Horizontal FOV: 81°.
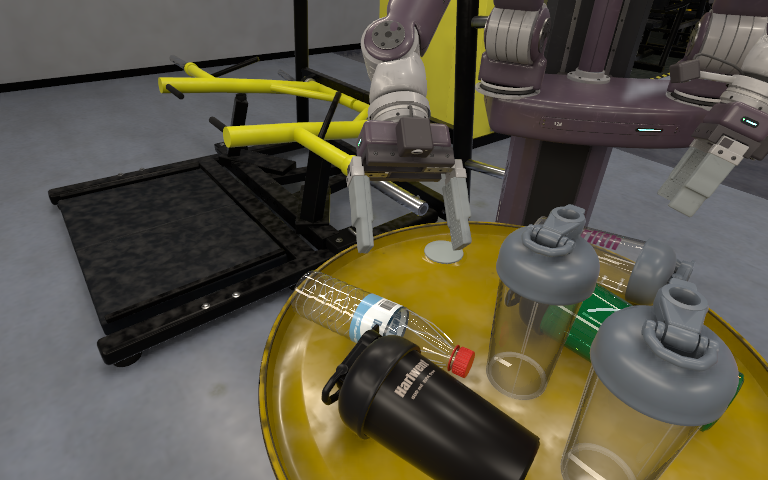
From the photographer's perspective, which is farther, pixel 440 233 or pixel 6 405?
pixel 6 405

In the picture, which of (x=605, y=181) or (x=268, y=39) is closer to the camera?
(x=605, y=181)

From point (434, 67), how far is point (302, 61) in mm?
993

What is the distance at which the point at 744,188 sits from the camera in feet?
9.660

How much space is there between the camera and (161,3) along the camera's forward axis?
4.780 metres

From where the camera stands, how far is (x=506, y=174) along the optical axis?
1235mm

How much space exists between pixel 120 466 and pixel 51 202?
1782mm

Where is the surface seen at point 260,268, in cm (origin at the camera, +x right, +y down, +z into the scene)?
(-54.3, 12.5, 197.5)

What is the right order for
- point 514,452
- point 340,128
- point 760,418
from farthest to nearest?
point 340,128 > point 760,418 > point 514,452

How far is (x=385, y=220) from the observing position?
2.495 m

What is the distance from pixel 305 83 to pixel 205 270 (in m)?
1.420

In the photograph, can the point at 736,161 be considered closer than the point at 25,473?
Yes

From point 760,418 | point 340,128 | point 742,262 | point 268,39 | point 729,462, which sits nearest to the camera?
point 729,462

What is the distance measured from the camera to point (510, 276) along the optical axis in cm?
40.9

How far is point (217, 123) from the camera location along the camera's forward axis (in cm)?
185.1

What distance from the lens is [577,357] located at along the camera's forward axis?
0.543 metres

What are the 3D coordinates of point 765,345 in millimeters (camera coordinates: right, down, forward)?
(1502, 415, 1768)

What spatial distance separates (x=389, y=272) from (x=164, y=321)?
1.297 metres

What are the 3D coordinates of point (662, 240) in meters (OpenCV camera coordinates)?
(1.483, 0.003, 2.391)

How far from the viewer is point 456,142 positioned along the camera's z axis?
2102 millimetres

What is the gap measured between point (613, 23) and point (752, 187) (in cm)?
283.2

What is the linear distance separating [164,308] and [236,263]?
0.338 meters

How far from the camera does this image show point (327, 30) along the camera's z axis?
19.915 ft
